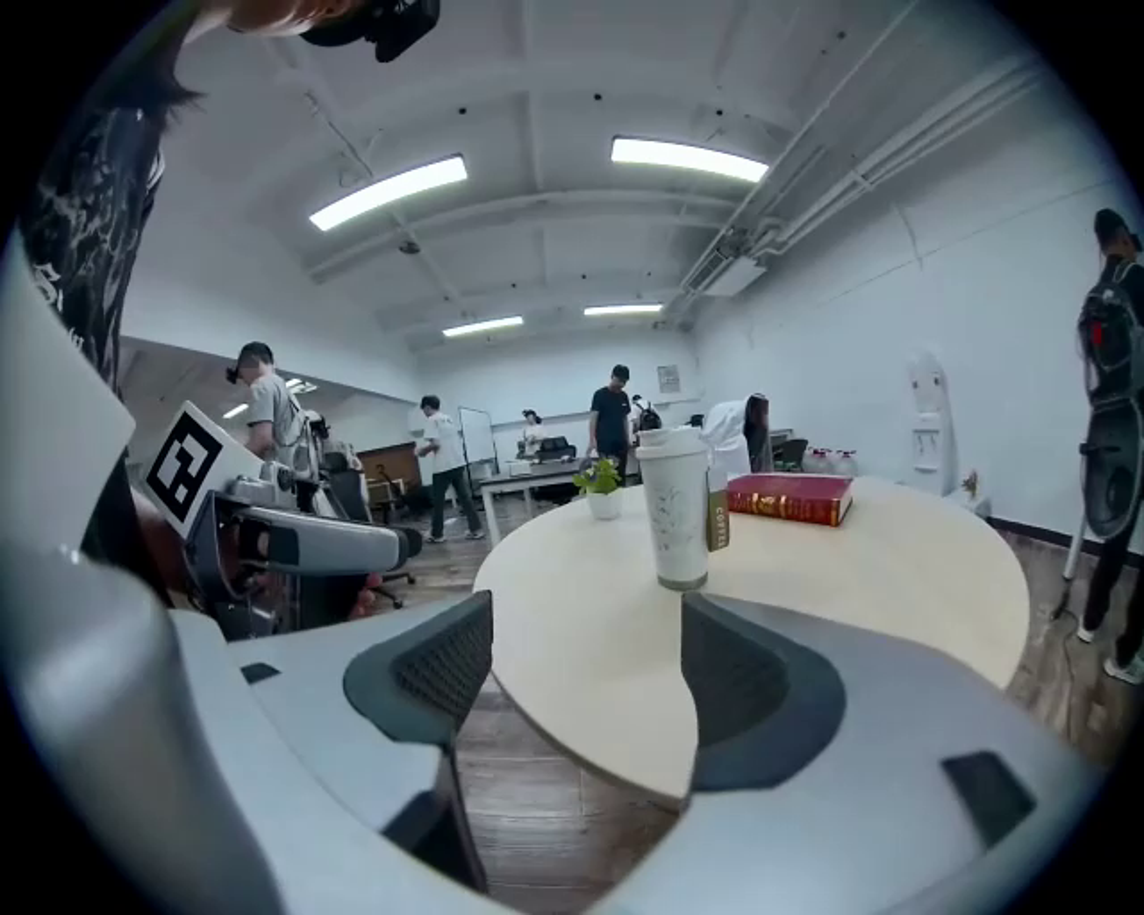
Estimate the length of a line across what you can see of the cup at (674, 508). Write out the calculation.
Real size ≈ 6.9 cm
Edge pixels: (648, 513), (706, 504)
Apparent size = sqrt((706 - 648)^2 + (513 - 504)^2) = 59 px
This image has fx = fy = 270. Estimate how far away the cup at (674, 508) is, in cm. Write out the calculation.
Depth = focal length * real size / apparent size = 270 * 6.9 / 59 = 31.6 cm
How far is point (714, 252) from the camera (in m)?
2.735
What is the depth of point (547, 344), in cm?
522.1
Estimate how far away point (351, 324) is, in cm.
313.4
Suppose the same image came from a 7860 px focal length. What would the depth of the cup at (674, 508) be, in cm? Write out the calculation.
Depth = focal length * real size / apparent size = 7860 * 6.9 / 59 = 919.2 cm
